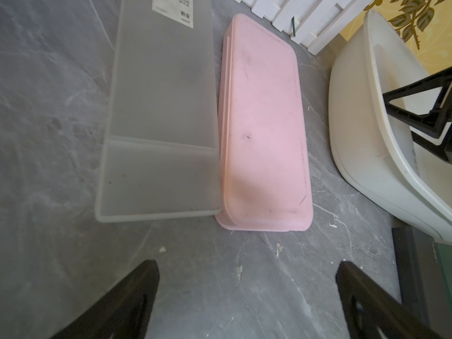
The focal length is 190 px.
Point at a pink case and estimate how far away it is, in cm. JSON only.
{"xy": [264, 126], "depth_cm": 16.7}
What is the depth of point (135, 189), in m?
0.105
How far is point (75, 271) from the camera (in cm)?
10.3
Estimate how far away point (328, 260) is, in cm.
20.2
